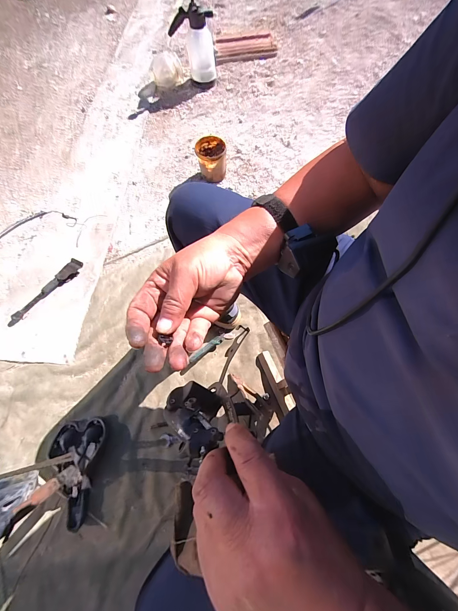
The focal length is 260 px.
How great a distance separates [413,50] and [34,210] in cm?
128.0

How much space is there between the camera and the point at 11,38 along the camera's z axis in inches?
61.31

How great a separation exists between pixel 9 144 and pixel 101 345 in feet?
3.610

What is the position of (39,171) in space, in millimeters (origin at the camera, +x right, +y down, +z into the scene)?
(-792, -569, 1161)

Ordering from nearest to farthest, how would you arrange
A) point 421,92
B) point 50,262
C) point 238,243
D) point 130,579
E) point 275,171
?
1. point 421,92
2. point 238,243
3. point 130,579
4. point 50,262
5. point 275,171

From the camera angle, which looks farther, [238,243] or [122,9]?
[122,9]

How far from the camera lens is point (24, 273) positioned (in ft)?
3.222

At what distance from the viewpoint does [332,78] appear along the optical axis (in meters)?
1.235

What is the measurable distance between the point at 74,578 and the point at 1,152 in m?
1.571

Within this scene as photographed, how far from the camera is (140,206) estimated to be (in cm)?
107.7

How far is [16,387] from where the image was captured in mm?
813

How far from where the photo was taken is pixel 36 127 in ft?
4.228

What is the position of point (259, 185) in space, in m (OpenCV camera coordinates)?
(0.138, -0.510, 1.085)

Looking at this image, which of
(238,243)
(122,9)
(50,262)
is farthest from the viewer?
(122,9)

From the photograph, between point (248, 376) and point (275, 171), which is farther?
point (275, 171)

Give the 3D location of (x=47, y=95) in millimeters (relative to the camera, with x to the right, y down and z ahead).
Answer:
(-888, -1046, 1357)

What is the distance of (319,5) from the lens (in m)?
1.400

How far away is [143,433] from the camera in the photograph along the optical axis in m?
0.751

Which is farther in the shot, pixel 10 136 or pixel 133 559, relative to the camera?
pixel 10 136

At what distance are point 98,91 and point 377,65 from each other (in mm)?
1455

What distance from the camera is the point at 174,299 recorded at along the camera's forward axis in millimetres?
246

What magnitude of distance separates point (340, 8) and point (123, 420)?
7.444 feet

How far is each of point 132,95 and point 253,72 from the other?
63.5 centimetres
